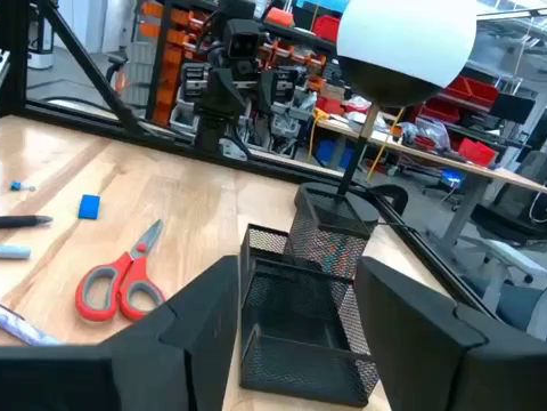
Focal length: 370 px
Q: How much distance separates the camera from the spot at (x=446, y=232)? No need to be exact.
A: The z-distance from the camera to the spot at (x=446, y=232) is 3178mm.
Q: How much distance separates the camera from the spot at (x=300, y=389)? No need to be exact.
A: The z-distance from the camera to the spot at (x=300, y=389) is 282mm.
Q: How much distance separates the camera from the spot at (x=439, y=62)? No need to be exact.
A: The z-distance from the camera to the spot at (x=439, y=62) is 515mm.
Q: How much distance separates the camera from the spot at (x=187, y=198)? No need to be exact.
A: The z-distance from the camera to the spot at (x=187, y=198) is 551mm.
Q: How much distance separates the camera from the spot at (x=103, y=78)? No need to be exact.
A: The z-distance from the camera to the spot at (x=103, y=78) is 651mm.
